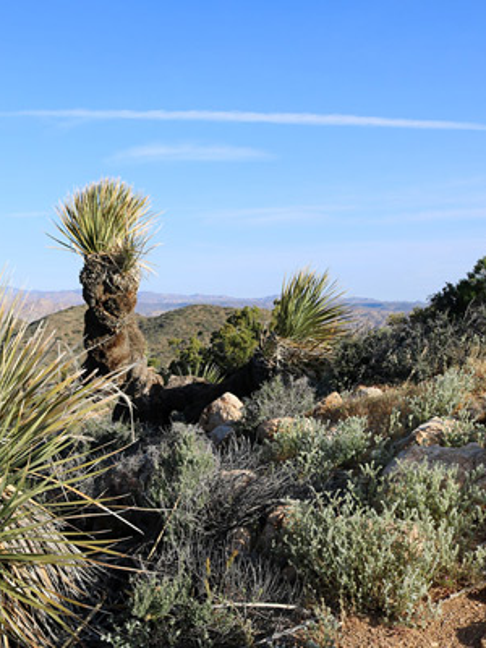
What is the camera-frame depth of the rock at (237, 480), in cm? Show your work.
Edges: (219, 480), (256, 477)
Real size across the line of sight: about 33.5 cm
Size in pixels = sqrt((256 - 219)^2 + (480 - 477)^2) = 37 px
Focal length: about 620 px
Depth = focal length * real size / size in pixels = 620 * 33.5 / 37 = 561.4 cm
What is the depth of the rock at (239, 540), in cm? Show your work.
Edges: (239, 526), (239, 553)
Real size across the line of sight: about 21.6 cm
Size in pixels = 553 - 526 = 27 px
Depth = focal length * real size / size in pixels = 620 * 21.6 / 27 = 496.0 cm
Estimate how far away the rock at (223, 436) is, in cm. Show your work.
Edges: (211, 439), (233, 426)
Real size across the line of sight: about 34.9 cm
Size in pixels = sqrt((233 - 211)^2 + (439 - 426)^2) = 26 px
Depth = focal length * real size / size in pixels = 620 * 34.9 / 26 = 832.2 cm
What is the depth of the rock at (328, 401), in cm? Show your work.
Edges: (317, 407), (342, 398)
Real size across the line of sight: about 34.7 cm
Size in pixels = sqrt((342 - 317)^2 + (407 - 398)^2) = 27 px
Depth = focal length * real size / size in pixels = 620 * 34.7 / 27 = 796.8 cm
